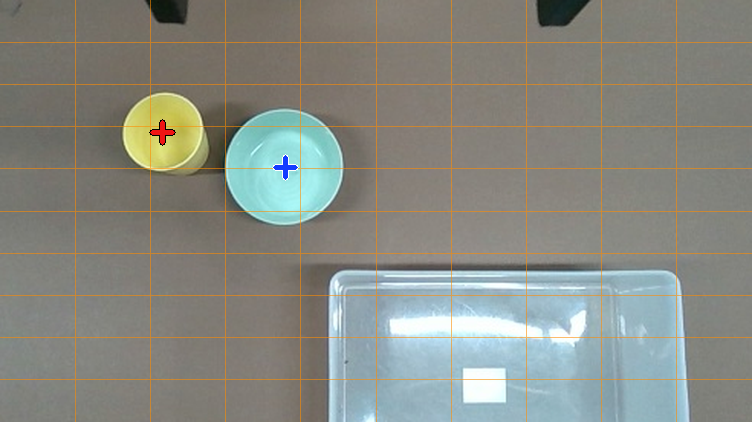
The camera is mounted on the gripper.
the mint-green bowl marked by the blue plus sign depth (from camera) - 64.6 cm
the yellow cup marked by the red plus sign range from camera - 59.4 cm
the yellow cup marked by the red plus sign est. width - 7.8 cm
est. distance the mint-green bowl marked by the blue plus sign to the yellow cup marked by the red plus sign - 13.4 cm
